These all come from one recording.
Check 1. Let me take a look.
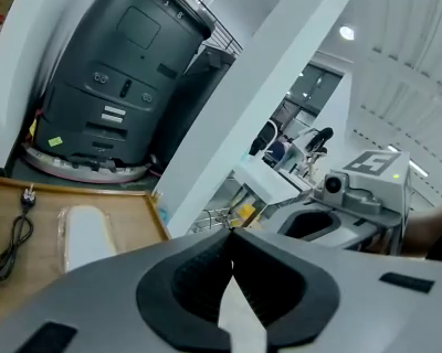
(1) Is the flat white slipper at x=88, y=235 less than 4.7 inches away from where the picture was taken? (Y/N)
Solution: N
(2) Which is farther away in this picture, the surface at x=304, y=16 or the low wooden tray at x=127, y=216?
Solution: The surface at x=304, y=16
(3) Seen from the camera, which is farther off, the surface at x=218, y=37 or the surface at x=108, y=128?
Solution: The surface at x=218, y=37
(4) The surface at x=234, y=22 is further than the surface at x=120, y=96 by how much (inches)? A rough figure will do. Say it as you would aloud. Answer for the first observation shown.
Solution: One hundred forty inches
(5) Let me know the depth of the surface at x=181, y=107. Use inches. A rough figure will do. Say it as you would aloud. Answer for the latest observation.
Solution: Forty-two inches
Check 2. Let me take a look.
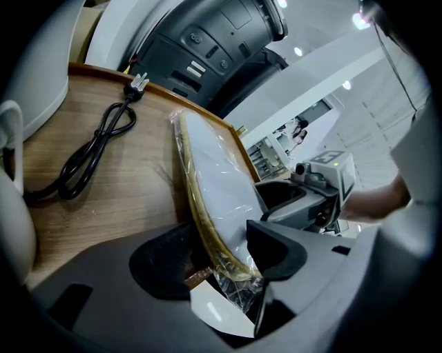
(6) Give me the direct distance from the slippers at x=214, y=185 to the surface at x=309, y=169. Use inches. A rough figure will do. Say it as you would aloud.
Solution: Six inches
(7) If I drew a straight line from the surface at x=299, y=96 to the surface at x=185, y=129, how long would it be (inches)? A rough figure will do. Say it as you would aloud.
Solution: Twenty-seven inches
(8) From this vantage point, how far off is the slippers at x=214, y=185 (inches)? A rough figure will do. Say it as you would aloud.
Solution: Four inches
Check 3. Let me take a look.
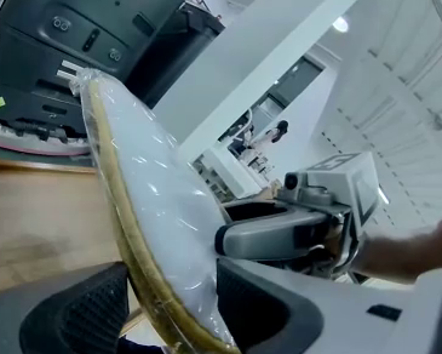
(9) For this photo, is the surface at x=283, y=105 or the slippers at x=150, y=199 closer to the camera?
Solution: The slippers at x=150, y=199
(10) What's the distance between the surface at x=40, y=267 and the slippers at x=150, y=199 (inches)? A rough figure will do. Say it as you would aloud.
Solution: Eight inches
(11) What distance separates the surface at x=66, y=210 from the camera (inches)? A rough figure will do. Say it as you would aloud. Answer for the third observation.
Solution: Nine inches
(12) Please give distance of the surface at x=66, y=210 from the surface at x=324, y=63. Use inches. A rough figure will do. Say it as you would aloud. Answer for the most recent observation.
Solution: Two hundred sixty-eight inches
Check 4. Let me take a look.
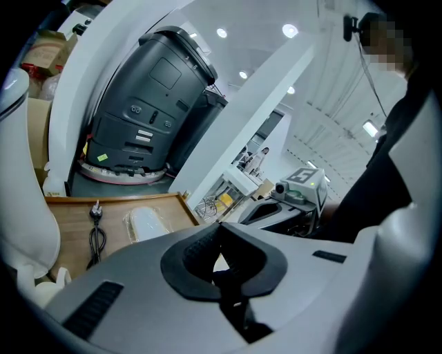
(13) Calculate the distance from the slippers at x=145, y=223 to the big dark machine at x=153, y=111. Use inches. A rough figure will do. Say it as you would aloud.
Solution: Twenty-four inches
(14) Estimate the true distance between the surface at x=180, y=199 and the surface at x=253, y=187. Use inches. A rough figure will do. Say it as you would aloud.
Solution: Forty-one inches
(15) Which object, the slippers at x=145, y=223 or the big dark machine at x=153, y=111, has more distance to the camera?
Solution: The big dark machine
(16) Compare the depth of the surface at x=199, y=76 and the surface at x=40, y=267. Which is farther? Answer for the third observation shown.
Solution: The surface at x=199, y=76
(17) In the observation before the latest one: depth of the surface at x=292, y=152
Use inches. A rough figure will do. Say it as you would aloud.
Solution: Two hundred four inches
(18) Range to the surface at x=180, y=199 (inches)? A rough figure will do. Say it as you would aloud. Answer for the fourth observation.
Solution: Sixteen inches
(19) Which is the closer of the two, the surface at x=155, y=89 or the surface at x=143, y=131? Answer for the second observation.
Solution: The surface at x=143, y=131
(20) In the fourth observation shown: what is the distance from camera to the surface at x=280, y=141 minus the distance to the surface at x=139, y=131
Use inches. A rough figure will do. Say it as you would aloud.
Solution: One hundred sixty-nine inches
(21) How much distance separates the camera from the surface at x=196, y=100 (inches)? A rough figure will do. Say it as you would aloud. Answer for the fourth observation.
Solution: Twenty-seven inches
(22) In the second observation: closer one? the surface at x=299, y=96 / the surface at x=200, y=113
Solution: The surface at x=200, y=113
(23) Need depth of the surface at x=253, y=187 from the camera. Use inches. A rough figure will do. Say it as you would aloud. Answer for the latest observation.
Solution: Forty-nine inches
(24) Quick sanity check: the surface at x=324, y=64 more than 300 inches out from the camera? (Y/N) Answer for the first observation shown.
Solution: N
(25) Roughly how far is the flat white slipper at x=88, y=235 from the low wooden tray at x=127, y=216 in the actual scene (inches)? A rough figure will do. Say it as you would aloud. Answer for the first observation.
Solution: Five inches
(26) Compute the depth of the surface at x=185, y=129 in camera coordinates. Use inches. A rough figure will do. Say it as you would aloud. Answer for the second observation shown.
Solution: Five inches
